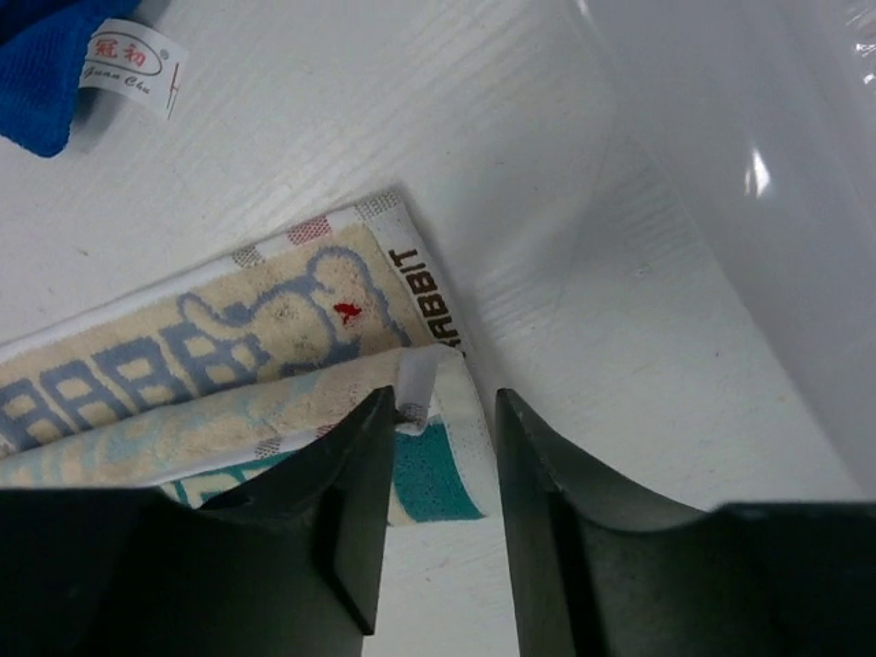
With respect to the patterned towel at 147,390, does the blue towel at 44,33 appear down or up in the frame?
up

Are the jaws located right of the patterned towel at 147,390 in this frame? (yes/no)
yes

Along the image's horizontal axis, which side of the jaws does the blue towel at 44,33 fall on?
left

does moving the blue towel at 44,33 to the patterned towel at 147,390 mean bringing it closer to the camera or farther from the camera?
farther

